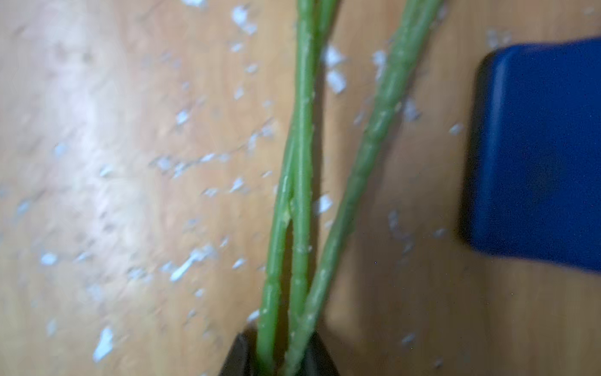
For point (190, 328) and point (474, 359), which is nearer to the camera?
point (190, 328)

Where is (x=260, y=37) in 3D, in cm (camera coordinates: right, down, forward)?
(-1.2, -4.3, 8.7)

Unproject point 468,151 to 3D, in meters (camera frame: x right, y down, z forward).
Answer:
(0.057, -0.012, 0.106)

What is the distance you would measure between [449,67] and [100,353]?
0.142 m

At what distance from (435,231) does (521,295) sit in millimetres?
44

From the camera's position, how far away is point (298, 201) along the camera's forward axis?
0.090 meters

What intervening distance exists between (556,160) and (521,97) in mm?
19

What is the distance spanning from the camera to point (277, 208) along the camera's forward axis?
0.091 meters

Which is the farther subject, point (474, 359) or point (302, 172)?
point (474, 359)

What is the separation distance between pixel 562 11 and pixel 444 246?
0.273 feet

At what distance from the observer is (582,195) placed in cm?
7.8

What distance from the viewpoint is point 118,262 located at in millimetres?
84

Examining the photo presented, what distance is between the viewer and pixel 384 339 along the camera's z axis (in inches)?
4.25

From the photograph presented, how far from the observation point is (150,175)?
0.083m

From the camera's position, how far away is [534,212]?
0.283ft

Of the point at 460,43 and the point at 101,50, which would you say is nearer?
the point at 101,50

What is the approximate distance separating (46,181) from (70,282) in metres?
0.030

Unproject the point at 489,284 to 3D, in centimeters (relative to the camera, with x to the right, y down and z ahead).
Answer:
(6.8, 3.3, 11.5)

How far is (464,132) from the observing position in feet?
0.344

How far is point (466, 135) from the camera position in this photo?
105mm

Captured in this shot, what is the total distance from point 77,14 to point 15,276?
0.075 m
